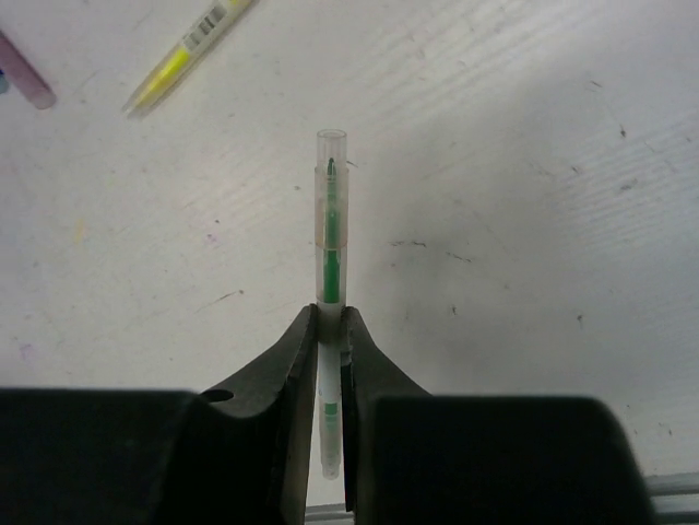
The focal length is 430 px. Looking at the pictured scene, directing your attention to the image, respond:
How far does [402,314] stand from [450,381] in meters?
0.04

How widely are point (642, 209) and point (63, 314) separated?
35.8cm

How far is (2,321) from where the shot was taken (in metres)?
0.35

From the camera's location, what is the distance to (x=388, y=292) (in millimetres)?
202

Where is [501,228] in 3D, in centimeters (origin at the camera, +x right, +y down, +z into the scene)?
(6.1, -1.6, 17.1)

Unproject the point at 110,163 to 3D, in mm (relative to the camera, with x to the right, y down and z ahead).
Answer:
(-133, -58, 235)

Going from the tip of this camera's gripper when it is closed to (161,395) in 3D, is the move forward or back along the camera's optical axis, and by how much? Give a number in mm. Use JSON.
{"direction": "back", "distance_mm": 114}

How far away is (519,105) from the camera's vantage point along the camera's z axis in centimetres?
15.2

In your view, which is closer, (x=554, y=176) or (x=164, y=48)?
(x=554, y=176)

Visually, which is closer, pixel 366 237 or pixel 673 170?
pixel 673 170

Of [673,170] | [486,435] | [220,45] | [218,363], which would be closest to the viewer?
[486,435]

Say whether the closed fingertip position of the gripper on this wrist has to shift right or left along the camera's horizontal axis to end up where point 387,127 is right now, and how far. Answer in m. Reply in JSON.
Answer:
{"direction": "right", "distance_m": 0.021}

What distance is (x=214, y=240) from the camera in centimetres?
22.9

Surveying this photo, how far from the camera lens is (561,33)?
0.14 meters

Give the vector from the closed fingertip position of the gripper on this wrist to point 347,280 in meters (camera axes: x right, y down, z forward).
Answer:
(0.005, -0.011, 0.059)

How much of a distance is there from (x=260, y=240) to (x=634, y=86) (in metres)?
0.17

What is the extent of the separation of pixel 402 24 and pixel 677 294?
142mm

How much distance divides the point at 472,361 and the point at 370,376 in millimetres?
127

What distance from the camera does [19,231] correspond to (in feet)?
0.96

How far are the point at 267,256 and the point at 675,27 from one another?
18.1 cm

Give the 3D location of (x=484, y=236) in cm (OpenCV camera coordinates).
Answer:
(5.5, -1.3, 17.5)

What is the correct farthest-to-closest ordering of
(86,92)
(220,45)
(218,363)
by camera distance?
1. (218,363)
2. (86,92)
3. (220,45)

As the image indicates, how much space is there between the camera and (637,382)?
0.17m

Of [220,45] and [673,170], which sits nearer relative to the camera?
[673,170]

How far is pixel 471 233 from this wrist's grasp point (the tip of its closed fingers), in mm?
70

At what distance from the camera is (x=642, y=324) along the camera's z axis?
6.52 inches

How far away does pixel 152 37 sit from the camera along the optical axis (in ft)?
0.64
